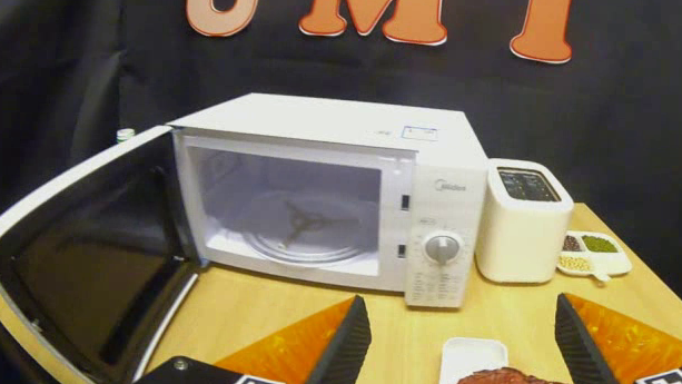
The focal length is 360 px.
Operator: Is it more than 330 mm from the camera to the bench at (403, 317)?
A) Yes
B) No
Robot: A)
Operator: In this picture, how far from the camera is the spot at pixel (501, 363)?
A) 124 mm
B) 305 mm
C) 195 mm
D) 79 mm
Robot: B)
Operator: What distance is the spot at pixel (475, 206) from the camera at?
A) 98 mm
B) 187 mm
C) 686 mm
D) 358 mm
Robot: D)
